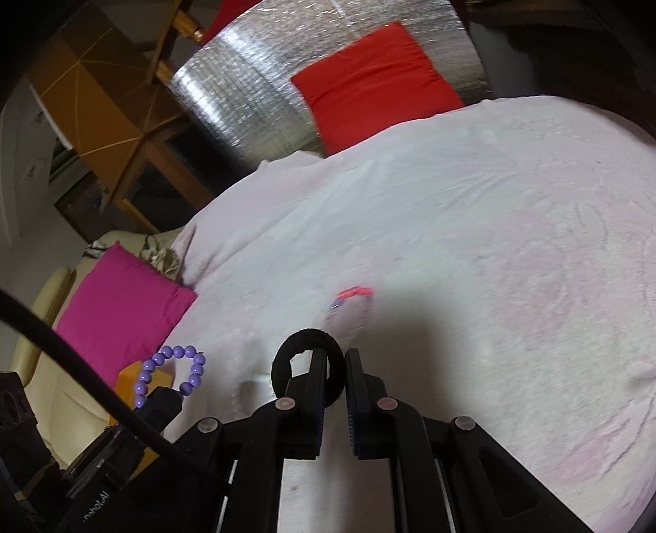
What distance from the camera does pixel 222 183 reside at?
87.3 centimetres

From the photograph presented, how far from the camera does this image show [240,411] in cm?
23.0

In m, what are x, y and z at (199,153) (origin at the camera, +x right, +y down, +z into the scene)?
(-0.523, -0.538, 0.790)

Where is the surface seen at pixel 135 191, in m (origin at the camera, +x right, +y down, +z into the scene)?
(-0.817, -0.407, 0.750)

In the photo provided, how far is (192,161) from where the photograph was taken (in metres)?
0.76

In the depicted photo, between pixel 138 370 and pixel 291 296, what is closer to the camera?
pixel 291 296

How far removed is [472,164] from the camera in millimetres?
253

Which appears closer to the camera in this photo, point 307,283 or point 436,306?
point 436,306

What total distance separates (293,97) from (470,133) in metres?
0.66

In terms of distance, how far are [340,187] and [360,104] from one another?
34.8cm

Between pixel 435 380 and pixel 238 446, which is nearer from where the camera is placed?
pixel 238 446

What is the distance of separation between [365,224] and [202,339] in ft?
0.98

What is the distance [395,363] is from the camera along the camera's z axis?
172mm

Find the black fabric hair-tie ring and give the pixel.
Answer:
(287, 353)

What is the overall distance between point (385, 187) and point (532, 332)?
0.27 metres

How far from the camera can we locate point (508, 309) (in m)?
0.14

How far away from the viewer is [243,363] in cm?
27.1

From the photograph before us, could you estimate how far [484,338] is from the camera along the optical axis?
143 millimetres
